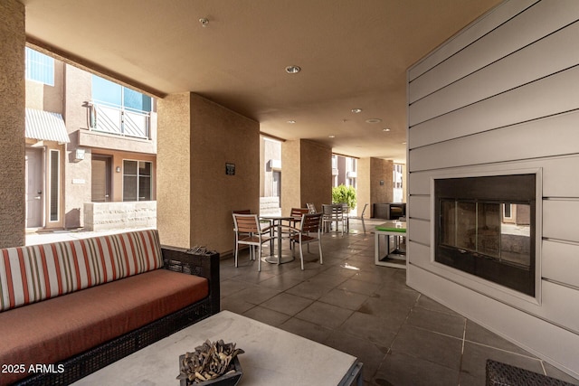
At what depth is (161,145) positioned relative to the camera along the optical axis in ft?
14.6

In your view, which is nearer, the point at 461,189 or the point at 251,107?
the point at 461,189

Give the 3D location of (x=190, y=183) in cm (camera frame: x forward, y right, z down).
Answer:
(423, -155, -14)

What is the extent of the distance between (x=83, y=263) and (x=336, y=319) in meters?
2.15

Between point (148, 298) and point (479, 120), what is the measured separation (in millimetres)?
3103

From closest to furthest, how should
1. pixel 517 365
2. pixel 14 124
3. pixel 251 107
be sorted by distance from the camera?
pixel 517 365
pixel 14 124
pixel 251 107

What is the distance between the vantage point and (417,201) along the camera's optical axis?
130 inches

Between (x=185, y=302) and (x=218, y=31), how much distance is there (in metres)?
2.48

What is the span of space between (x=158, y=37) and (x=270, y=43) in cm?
113

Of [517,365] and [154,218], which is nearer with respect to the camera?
[517,365]

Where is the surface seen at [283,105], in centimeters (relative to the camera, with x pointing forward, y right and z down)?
(490, -11, -159)

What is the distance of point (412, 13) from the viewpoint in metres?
2.37

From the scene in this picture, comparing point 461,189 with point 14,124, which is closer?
point 14,124

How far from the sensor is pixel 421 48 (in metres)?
2.97

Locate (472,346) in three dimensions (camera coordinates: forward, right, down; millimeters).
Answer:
(2074, 1400, 1176)

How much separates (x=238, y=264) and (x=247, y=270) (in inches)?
17.8

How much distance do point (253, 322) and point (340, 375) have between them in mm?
652

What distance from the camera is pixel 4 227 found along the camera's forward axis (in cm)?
211

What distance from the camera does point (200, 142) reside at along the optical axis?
4.42m

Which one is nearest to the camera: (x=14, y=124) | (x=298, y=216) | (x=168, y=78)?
(x=14, y=124)

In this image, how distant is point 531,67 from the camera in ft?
6.71

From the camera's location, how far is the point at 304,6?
2287mm

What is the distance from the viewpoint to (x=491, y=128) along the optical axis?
7.73ft
